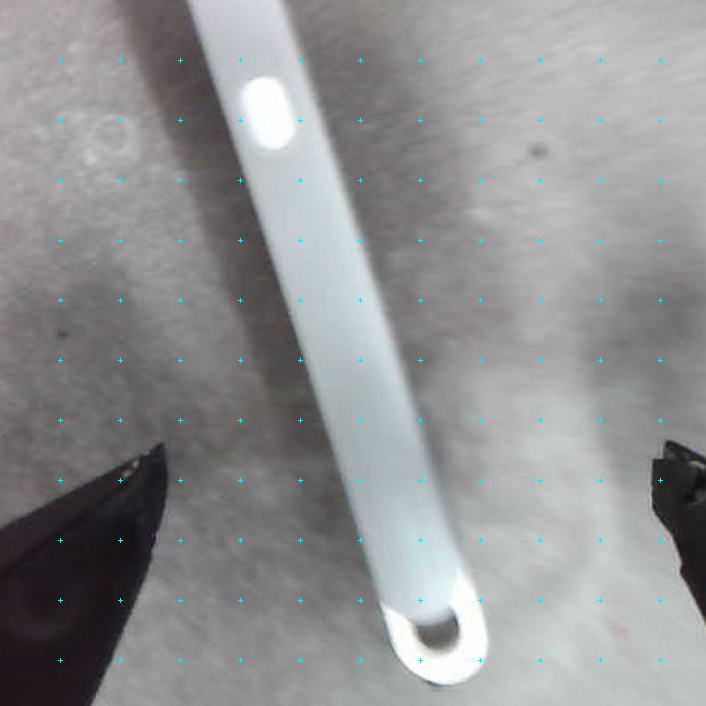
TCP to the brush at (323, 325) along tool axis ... 30 millimetres
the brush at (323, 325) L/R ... left
